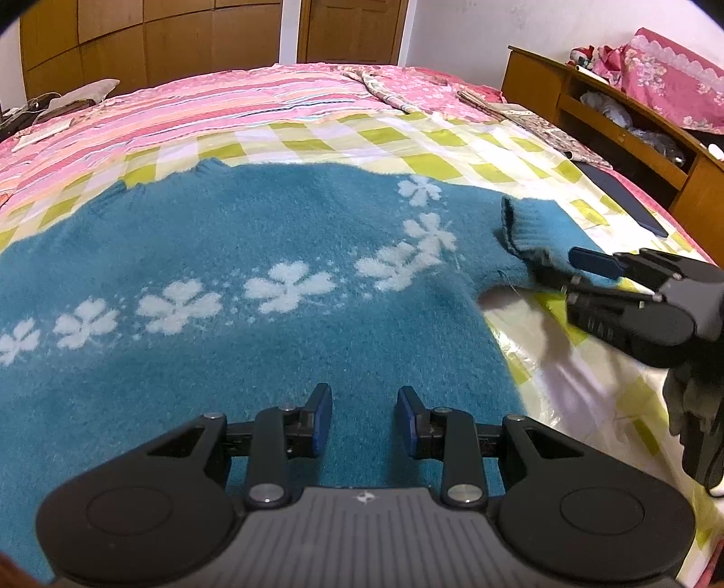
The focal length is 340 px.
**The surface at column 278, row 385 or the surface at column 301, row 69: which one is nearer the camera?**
the surface at column 278, row 385

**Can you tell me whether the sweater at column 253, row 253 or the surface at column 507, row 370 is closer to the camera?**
the surface at column 507, row 370

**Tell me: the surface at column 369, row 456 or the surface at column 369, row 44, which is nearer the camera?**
the surface at column 369, row 456

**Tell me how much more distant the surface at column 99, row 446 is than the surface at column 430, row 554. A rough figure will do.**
roughly 80 mm

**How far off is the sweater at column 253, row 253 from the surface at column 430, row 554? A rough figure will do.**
roughly 222 mm

